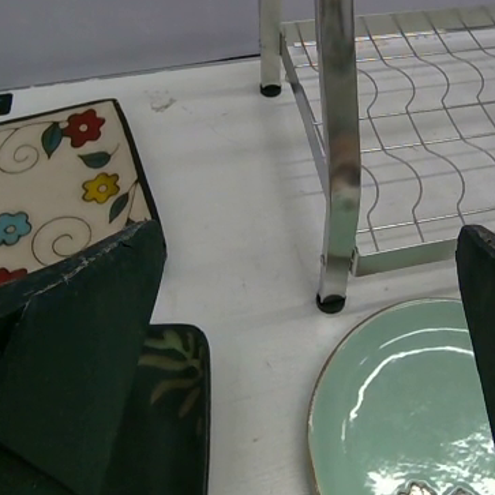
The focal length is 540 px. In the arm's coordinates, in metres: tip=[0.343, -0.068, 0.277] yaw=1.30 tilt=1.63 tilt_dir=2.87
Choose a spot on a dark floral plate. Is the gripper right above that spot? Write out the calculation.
Dark floral plate: pixel (173, 382)
Spot straight below the gripper: (291, 480)
Error right in the picture ≈ -0.082 m
Error up in the picture ≈ 0.052 m
Picture right, in the arm's axes = (cos(yaw), sin(yaw)) = (cos(1.30), sin(1.30)) = (0.267, 0.964)
Picture up, in the arm's axes = (-sin(yaw), cos(yaw)) = (-0.964, 0.267)
Move = error right · picture right + error up · picture up = -0.082 · (0.267, 0.964) + 0.052 · (-0.964, 0.267) = (-0.072, -0.065) m
Goal = tip + move = (0.343, -0.068) + (-0.072, -0.065) = (0.271, -0.133) m
Length of the move = √((-0.072)² + (-0.065)²) = 0.097 m
Lined up (within 0.02 m)? 0.097 ≥ 0.02, so no
